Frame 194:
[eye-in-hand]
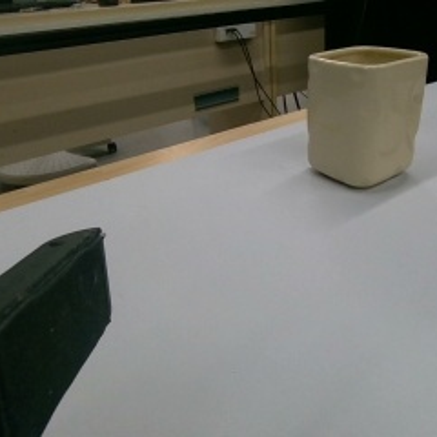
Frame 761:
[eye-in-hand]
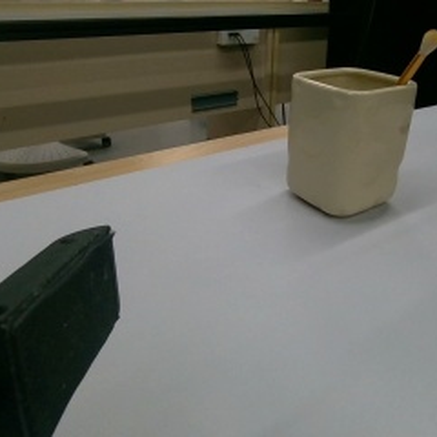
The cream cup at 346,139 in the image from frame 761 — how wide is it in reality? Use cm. 9.6 cm.
